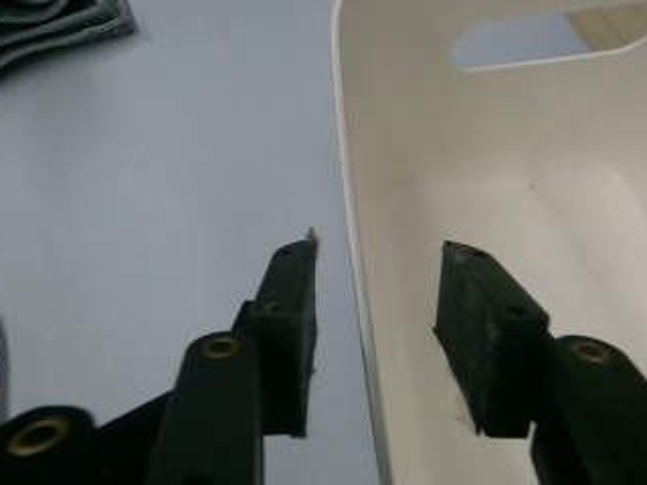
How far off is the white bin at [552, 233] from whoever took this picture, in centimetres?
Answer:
About 24.3 cm
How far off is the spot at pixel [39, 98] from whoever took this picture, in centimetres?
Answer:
About 30.2 cm
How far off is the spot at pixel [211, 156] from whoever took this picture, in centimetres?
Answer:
About 27.8 cm
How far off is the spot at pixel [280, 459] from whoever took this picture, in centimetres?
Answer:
About 21.9 cm
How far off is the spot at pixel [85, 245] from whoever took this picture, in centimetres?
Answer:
About 26.5 cm
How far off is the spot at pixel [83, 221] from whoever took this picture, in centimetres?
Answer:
About 27.0 cm
